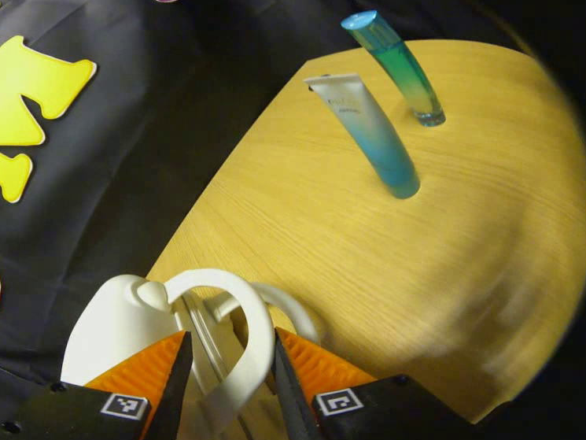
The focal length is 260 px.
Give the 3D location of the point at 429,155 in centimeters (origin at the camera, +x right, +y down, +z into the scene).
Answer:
(14.0, -7.1, 21.5)

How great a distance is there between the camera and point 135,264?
43.5 cm

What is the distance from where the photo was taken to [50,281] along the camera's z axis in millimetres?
324

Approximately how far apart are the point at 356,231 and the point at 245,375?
0.549ft

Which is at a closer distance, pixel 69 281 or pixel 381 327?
pixel 381 327

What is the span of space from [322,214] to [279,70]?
0.45 meters

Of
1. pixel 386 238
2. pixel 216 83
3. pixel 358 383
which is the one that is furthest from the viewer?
pixel 216 83

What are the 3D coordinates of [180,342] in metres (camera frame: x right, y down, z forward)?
(-0.052, 0.070, 0.101)

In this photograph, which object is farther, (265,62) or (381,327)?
(265,62)

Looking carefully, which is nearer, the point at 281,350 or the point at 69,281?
the point at 281,350

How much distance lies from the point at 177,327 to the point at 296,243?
0.505ft

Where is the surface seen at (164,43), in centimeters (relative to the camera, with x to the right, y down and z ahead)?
(-21.4, -40.0, 32.0)

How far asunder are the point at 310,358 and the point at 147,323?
0.10m

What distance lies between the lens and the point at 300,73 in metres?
0.50

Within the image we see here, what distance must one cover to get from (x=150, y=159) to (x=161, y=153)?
0.083 feet

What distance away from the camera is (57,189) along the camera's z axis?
11.69 inches

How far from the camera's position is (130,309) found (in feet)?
0.41

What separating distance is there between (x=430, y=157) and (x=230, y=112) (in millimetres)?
400

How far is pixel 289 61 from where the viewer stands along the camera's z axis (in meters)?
0.49

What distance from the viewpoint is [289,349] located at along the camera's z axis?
0.337ft

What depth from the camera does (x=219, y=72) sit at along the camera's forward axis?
411mm

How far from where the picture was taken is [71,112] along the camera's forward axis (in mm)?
268

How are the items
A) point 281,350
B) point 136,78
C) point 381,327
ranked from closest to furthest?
point 281,350 → point 381,327 → point 136,78
